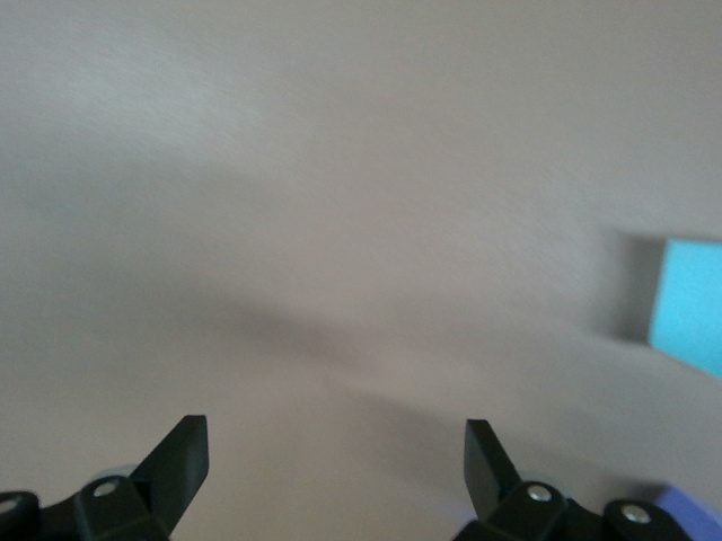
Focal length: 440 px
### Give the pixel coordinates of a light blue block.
(687, 308)

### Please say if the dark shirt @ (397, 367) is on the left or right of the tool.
no dark shirt in view

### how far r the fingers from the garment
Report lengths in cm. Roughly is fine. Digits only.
not visible

